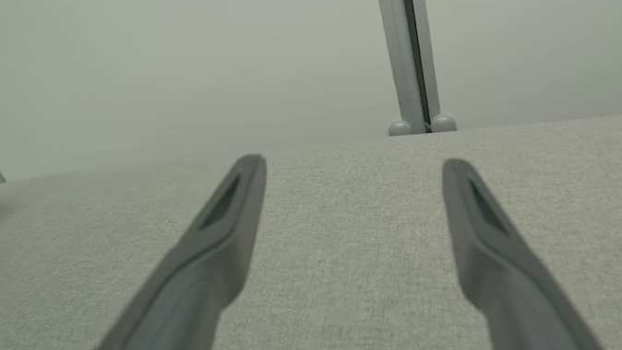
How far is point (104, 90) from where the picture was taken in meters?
0.861

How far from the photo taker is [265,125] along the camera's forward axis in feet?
2.611

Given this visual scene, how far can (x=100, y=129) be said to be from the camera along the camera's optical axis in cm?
92.0

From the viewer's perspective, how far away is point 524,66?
0.610m

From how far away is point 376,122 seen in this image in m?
0.730

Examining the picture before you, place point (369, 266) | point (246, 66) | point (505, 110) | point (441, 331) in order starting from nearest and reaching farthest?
point (441, 331) → point (369, 266) → point (505, 110) → point (246, 66)

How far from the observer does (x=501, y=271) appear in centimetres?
7.4

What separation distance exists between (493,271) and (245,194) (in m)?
0.049

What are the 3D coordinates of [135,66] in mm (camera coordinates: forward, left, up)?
(809, 305, 190)

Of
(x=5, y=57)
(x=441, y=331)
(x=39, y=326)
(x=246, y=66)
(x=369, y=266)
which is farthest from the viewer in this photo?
(x=5, y=57)

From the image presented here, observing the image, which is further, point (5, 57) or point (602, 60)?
point (5, 57)

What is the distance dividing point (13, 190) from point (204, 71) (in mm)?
326

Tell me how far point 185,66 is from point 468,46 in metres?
0.467

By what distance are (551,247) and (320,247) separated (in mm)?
142

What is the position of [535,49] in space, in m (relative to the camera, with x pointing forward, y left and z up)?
(0.592, -0.315, 0.176)

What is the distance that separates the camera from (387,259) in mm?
276

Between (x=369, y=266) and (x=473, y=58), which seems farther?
(x=473, y=58)

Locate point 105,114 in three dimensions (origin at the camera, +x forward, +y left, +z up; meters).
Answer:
(0.893, 0.389, 0.117)

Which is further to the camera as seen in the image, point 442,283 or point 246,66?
point 246,66

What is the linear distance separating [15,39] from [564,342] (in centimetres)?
102.0

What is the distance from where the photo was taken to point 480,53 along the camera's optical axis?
61.9 cm

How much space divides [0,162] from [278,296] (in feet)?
3.438

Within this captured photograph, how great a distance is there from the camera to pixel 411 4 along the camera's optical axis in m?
0.622
